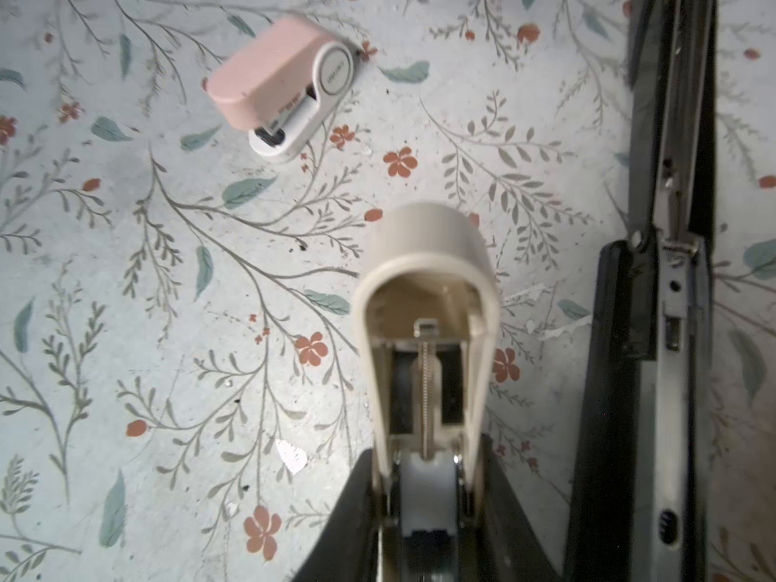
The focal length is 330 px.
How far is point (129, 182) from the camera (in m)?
0.185
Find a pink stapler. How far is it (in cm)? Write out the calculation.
Location: (277, 88)
Opposite edges: (242, 129), (324, 30)
Apparent span = √((324 - 242)² + (129 - 30)²) = 129 px
Real span ≈ 5.8 cm
Distance = focal length × real span / apparent span = 330 × 5.8 / 129 = 14.8 cm
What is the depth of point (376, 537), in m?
0.067
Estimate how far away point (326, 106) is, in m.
0.174
